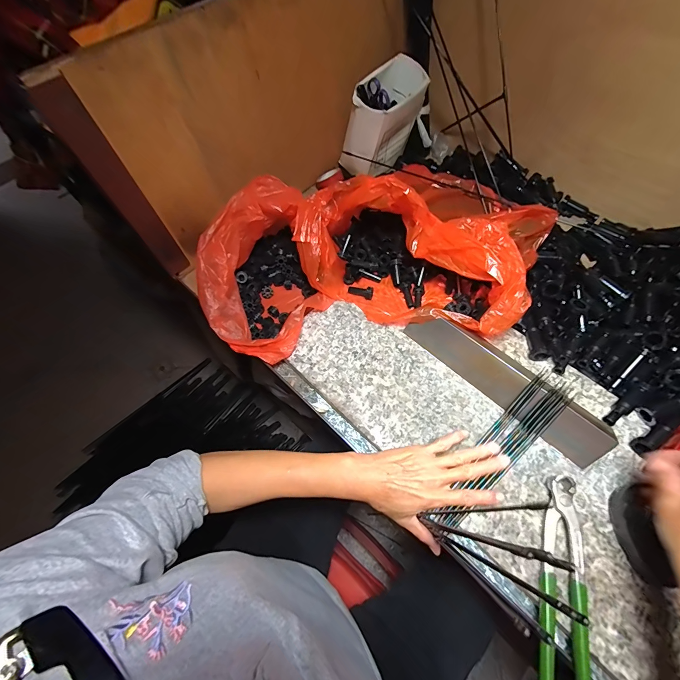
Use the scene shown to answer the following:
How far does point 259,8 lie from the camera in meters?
0.406

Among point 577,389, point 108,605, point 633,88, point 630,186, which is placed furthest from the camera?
point 630,186

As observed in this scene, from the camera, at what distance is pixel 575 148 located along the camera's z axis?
552mm

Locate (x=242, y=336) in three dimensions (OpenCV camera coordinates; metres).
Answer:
(-0.142, -0.005, 0.477)

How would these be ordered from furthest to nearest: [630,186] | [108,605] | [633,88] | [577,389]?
[630,186]
[633,88]
[577,389]
[108,605]

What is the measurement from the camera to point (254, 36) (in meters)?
0.423

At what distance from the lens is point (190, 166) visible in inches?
18.44

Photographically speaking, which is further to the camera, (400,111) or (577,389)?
(400,111)

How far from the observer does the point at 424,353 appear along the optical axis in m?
0.460

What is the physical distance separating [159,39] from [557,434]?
63.3 centimetres

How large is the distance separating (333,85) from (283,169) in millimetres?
161

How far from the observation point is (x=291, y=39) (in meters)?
0.464

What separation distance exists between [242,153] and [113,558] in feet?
1.757

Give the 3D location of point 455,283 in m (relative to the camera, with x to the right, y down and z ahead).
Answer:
(0.174, -0.084, 0.491)

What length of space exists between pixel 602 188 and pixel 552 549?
569 millimetres

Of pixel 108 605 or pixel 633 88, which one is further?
pixel 633 88

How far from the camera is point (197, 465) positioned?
0.356 meters

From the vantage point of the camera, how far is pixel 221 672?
0.193 metres

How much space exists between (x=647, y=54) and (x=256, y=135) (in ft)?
1.856

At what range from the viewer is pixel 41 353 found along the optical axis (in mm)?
1455

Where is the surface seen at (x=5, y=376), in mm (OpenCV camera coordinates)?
(-1447, 158, 1414)

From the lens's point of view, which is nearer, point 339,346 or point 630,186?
point 339,346

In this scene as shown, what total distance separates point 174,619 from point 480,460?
30.6 centimetres
